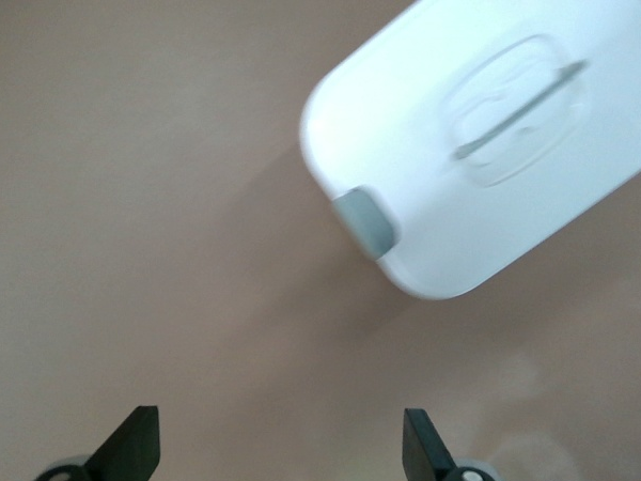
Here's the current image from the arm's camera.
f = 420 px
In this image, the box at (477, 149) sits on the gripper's right.
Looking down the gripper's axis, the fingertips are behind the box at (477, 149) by 0.212 metres.
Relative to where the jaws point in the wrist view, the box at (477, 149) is 0.143 metres up.
